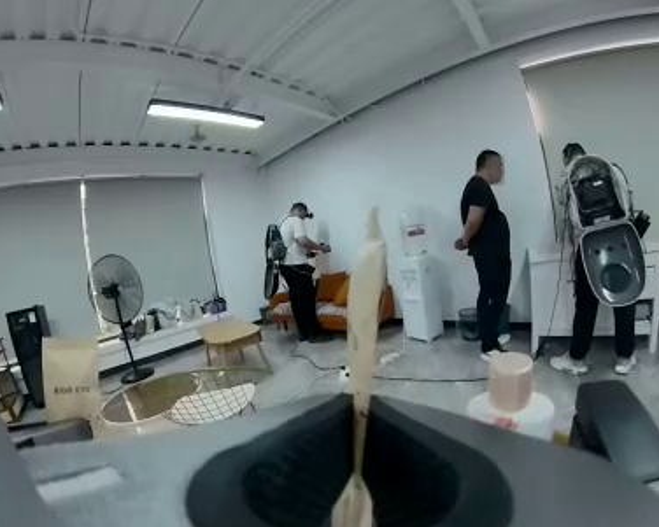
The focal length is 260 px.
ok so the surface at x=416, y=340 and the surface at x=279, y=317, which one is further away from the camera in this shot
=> the surface at x=279, y=317
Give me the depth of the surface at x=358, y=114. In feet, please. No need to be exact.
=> 10 ft
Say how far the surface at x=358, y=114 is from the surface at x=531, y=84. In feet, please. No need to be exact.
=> 7 ft
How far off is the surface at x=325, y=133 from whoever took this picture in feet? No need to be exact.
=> 12 ft
